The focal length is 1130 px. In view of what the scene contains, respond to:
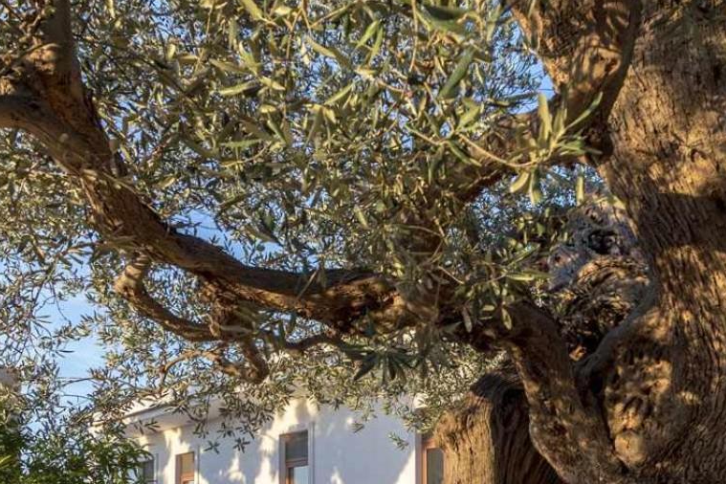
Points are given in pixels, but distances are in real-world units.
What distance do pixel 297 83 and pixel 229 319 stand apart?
1.25 metres

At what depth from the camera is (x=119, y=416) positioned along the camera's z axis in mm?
6861

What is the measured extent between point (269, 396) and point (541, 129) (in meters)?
6.11

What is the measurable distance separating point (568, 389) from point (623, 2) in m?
1.96

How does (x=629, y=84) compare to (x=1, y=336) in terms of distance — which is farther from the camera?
(x=1, y=336)

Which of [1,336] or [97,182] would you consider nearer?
[97,182]

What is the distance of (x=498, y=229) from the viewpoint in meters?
6.31

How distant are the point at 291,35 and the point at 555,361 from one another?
7.46ft

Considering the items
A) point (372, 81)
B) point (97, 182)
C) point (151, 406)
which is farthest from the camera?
point (151, 406)

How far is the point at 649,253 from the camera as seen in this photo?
4.64 m

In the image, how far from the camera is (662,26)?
4.37 meters

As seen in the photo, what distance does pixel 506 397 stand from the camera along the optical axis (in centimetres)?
701

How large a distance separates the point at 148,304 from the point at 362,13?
2.27 meters

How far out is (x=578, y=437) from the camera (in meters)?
4.87

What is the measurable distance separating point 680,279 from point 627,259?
1.91 meters

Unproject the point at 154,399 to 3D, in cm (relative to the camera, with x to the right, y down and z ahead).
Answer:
(-131, 99, 731)

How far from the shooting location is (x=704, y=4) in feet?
14.2

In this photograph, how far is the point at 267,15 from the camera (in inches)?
122

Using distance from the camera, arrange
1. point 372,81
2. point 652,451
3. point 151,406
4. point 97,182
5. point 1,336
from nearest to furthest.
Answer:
point 372,81 < point 97,182 < point 652,451 < point 1,336 < point 151,406

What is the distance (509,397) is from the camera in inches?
277

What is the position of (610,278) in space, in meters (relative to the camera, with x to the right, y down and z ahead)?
(1.38, 0.20, 6.23)

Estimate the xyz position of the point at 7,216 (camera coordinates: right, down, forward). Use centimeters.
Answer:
(-160, -12, 519)

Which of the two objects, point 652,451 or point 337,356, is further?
point 337,356
